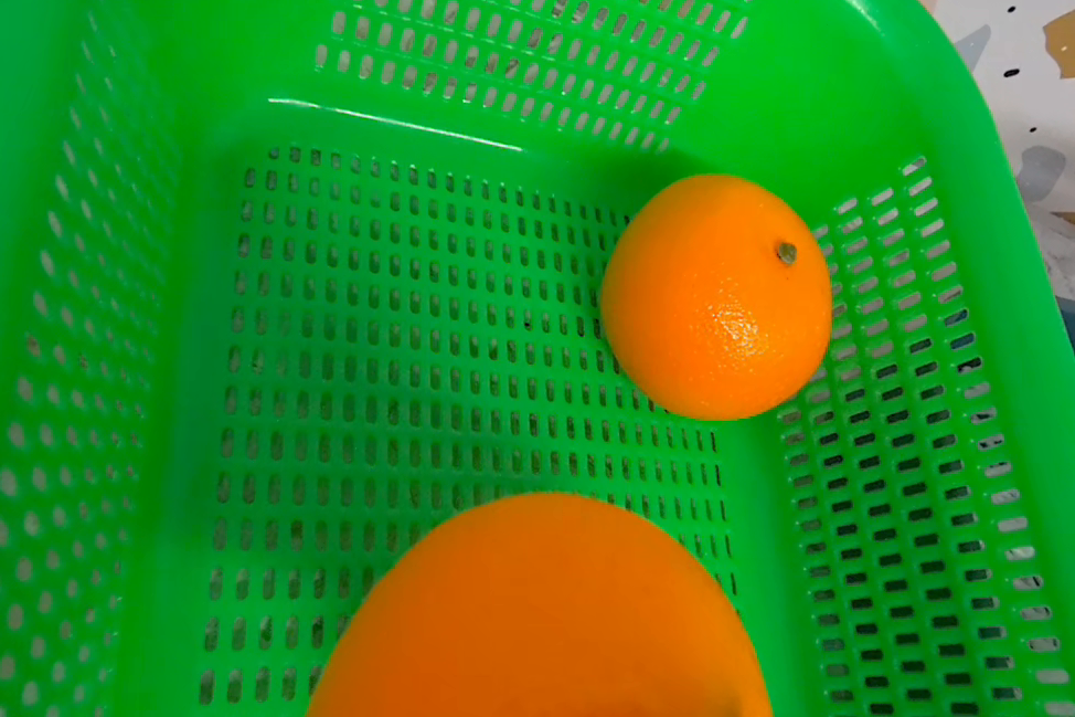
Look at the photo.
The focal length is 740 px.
- the bare orange at (715, 285) span across (cm): 6.8
- spatial distance the bare orange at (715, 285) to the green basket at (354, 19) (cm): 12.9
- distance camera to the bare orange at (715, 285) (cm): 21.7
- the green basket range from camera (cm): 22.0
